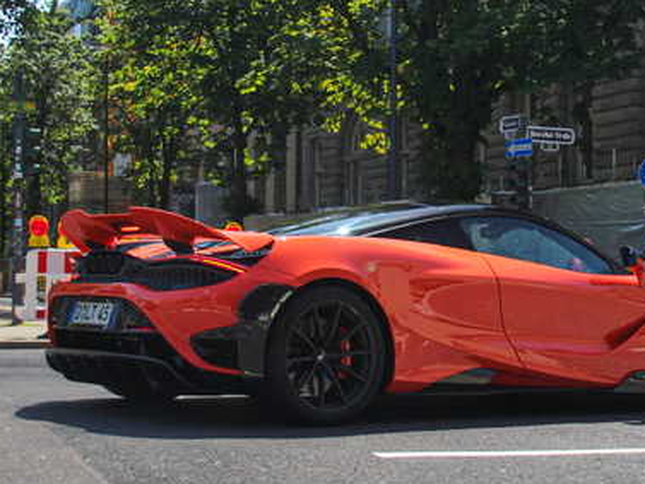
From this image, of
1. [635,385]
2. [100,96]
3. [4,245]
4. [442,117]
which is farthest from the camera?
[4,245]

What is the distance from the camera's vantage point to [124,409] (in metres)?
6.51

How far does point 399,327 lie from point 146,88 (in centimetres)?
3357

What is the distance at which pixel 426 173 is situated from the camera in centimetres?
2491

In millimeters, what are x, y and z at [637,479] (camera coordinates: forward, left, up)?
(4582, -1292, -977)

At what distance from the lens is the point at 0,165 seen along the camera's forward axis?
5766 centimetres

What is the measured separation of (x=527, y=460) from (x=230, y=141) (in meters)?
33.2

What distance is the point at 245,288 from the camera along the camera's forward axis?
221 inches

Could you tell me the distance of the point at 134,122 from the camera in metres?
48.2

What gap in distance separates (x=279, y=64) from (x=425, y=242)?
21.1m

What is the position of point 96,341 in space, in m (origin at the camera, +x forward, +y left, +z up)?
(6.01, 1.18, -0.52)

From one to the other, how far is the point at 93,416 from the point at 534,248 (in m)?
2.68

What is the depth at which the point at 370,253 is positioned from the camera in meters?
5.93

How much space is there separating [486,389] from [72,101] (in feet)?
157

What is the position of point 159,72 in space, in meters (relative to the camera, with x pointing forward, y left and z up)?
(37.23, 5.34, 5.58)

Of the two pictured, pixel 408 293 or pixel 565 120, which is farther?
pixel 565 120

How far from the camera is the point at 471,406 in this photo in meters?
7.02

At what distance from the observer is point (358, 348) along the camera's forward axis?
5.84m

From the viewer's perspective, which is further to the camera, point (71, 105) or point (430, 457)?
point (71, 105)

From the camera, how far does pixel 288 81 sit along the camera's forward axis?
26.3m

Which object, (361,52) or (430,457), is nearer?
(430,457)

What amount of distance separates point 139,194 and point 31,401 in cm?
4648

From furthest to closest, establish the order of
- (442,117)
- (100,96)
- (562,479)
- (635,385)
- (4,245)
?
(4,245) > (100,96) > (442,117) > (635,385) > (562,479)
